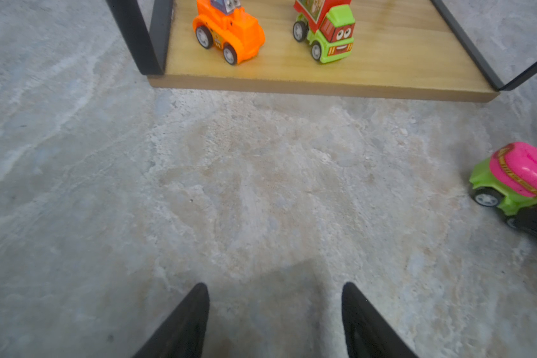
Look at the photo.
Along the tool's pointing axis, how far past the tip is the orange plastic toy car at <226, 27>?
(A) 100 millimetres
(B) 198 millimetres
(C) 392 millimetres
A

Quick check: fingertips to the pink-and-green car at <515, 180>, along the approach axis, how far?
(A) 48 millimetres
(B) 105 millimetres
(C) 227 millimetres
A

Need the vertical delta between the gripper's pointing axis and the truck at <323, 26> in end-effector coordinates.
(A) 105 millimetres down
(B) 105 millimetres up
B

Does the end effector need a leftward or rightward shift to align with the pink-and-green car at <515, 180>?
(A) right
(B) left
A

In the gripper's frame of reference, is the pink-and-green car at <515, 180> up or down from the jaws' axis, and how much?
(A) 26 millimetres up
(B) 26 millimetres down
A

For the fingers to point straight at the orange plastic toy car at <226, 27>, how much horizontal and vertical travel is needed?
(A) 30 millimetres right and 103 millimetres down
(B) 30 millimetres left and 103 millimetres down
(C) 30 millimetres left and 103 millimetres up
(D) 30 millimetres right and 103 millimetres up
C

